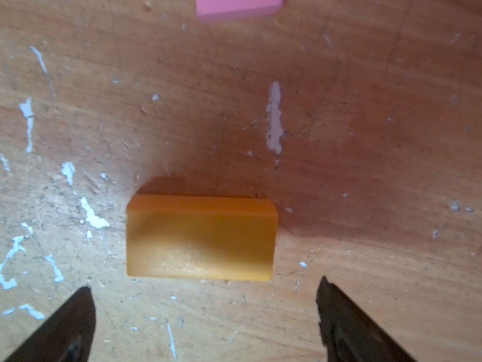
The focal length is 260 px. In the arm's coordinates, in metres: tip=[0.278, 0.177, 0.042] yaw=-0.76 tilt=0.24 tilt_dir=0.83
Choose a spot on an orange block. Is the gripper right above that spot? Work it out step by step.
Orange block: at (201, 237)
Where the gripper would land: (209, 274)
Gap right in the picture ≈ -0.003 m
Gap up in the picture ≈ 0.015 m
Picture right, in the arm's axes = (cos(yaw), sin(yaw)) = (cos(-0.76), sin(-0.76)) = (0.725, -0.689)
Picture up, in the arm's axes = (-sin(yaw), cos(yaw)) = (0.689, 0.725)
Move = gap right × picture right + gap up × picture up = -0.003 × (0.725, -0.689) + 0.015 × (0.689, 0.725) = (0.008, 0.013) m
Goal = tip + move = (0.278, 0.177) + (0.008, 0.013) = (0.286, 0.190) m
Length of the move = √(0.008² + 0.013²) = 0.015 m
Lined up (within 0.02 m)? 0.015 < 0.02, so yes
